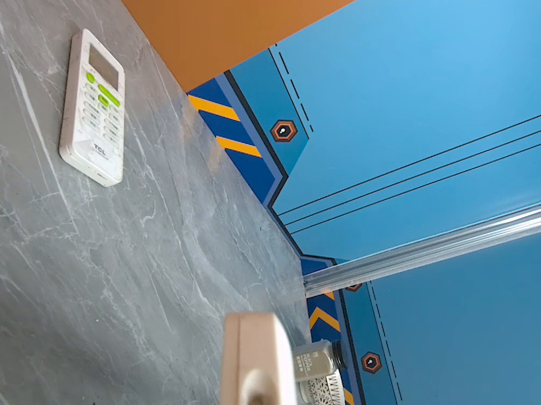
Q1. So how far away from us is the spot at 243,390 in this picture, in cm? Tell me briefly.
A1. The estimated depth of the spot at 243,390 from the camera is 6.8 cm.

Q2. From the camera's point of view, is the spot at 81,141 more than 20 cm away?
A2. yes

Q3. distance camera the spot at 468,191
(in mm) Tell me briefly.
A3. From where the picture was taken, the spot at 468,191 is about 778 mm away.

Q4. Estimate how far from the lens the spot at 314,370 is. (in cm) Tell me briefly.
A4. The z-distance from the camera to the spot at 314,370 is 53.5 cm.

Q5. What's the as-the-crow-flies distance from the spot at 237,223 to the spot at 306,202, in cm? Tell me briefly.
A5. As the crow flies, the spot at 237,223 to the spot at 306,202 is 22.6 cm.

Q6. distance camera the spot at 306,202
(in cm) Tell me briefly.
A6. The distance from the camera to the spot at 306,202 is 76.8 cm.

